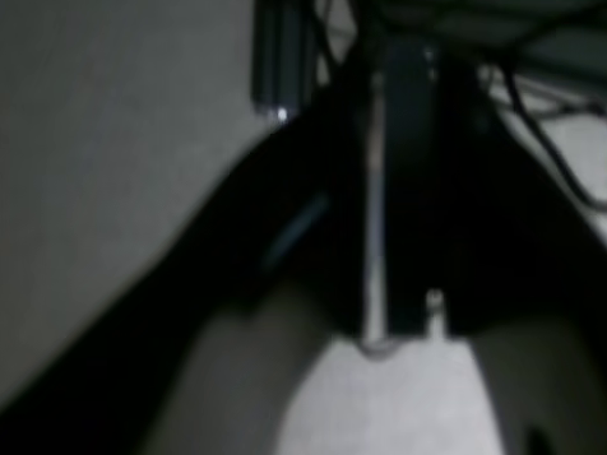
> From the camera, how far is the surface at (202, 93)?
0.911 m
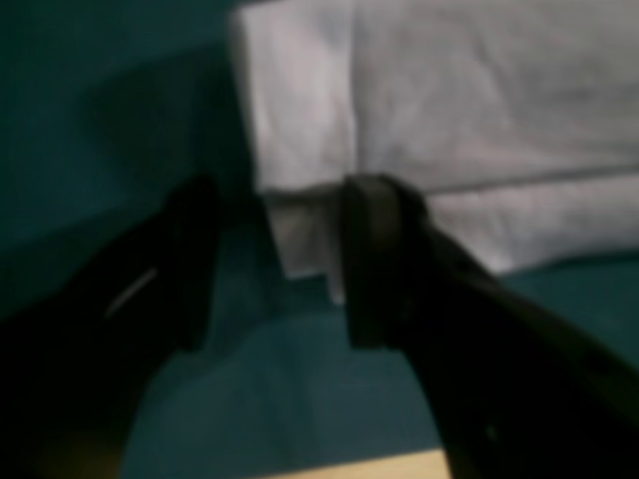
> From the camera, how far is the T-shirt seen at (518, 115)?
0.136 m
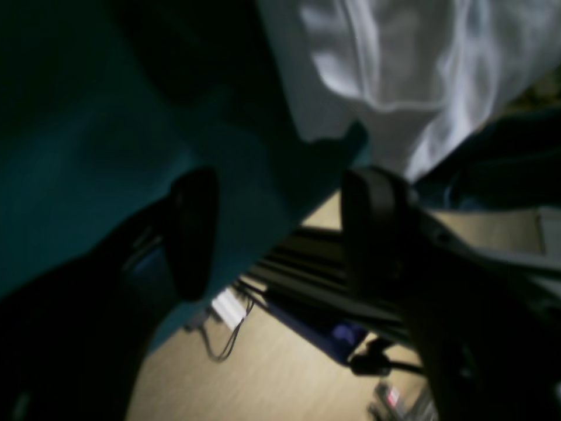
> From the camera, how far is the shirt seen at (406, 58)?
0.139 m
